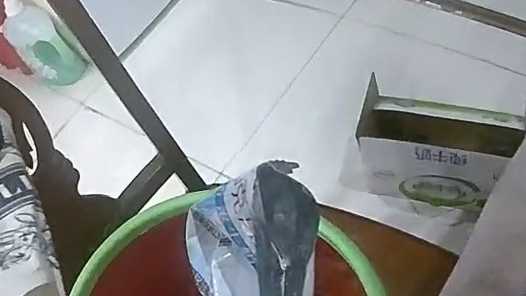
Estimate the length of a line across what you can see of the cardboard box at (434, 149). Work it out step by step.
Physical span ~ 20.7 cm
Edges: (421, 202), (447, 104)
Apparent span = sqrt((447 - 421)**2 + (202 - 104)**2) = 101 px
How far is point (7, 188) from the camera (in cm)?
15.8
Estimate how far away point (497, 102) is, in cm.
110.2
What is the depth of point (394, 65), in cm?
124.3
